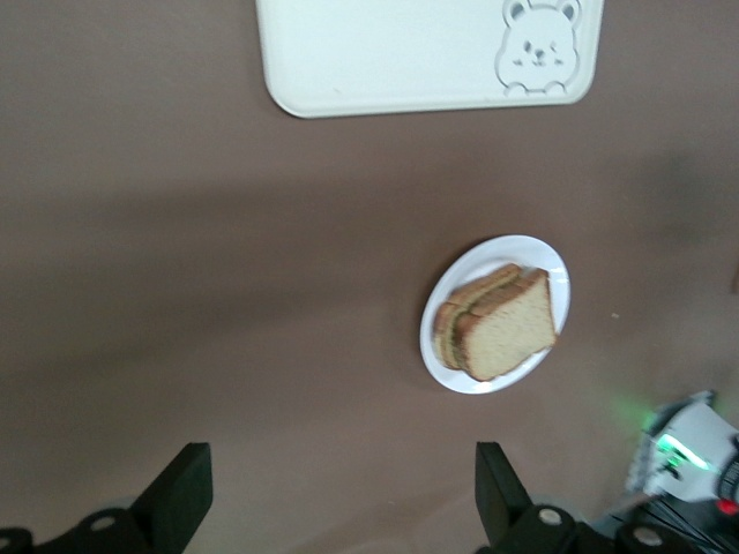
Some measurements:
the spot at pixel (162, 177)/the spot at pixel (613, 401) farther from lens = The spot at pixel (613, 401)
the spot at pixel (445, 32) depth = 17.6 in
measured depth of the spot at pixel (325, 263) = 19.2 in
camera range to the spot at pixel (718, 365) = 34.6 in
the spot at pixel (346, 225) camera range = 18.9 in
